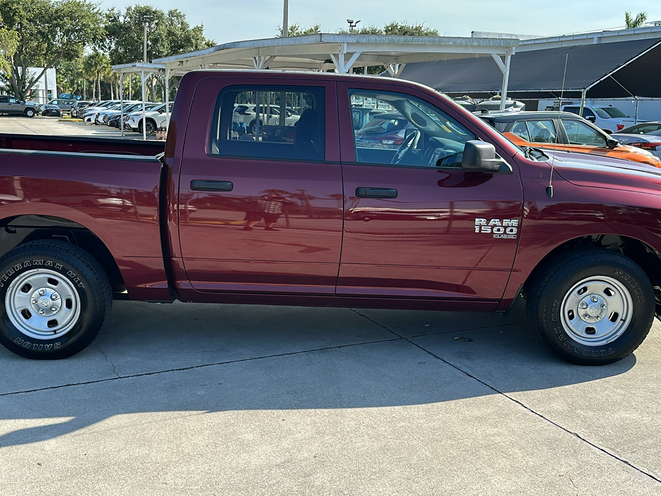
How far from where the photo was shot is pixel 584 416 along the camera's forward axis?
4022 millimetres

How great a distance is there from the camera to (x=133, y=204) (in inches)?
170

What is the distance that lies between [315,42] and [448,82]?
14265 mm

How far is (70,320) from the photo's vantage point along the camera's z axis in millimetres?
4496

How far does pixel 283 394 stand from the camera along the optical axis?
413 cm

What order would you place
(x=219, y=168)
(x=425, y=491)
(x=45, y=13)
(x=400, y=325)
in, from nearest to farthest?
(x=425, y=491), (x=219, y=168), (x=400, y=325), (x=45, y=13)

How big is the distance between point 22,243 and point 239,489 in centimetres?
252

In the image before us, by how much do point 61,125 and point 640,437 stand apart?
4253 centimetres

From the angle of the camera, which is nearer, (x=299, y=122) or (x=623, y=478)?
(x=623, y=478)

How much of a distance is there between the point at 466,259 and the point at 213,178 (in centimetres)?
175

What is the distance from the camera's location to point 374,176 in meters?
4.39

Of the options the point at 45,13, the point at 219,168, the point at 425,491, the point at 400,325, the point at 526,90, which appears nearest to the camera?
the point at 425,491

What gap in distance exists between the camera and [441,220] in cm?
444

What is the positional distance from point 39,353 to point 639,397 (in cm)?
391

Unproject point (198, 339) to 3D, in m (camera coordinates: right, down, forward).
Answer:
(-1.00, 0.69, 5.06)

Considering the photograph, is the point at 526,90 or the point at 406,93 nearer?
the point at 406,93

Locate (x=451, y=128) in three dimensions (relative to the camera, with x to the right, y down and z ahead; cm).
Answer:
(81, -80, 458)

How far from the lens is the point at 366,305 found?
4649mm

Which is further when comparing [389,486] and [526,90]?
[526,90]

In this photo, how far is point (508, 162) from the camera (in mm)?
4508

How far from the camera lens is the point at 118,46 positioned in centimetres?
5712

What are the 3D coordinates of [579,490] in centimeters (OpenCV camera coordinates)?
(116, 114, 324)

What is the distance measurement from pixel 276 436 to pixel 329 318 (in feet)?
7.03
